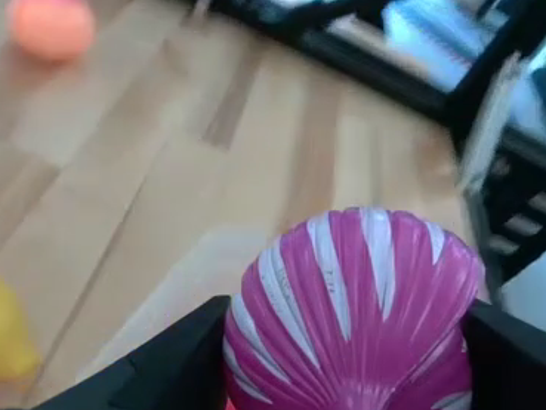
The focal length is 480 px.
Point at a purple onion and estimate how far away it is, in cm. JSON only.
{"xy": [355, 330], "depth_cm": 7.2}
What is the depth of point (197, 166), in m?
0.34
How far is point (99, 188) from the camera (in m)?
0.29
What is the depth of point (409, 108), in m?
0.56
